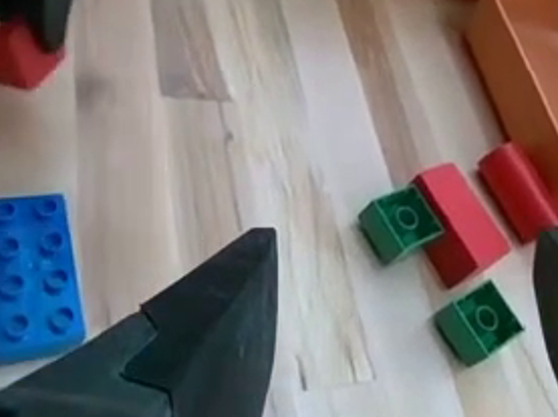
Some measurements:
Query: Reading the photo left to right like a line of English text, do you come to the blue block located at (29,254) after or before the photo's centre?
Result: Before.
Query: Would turning the camera left swing it away from or toward the green brick located at (476,321)?
Result: Away from.
Query: If the gripper drifted off the blue block located at (29,254) and ended up over the green brick located at (476,321), which way did it drift, right or left?
Result: Right.
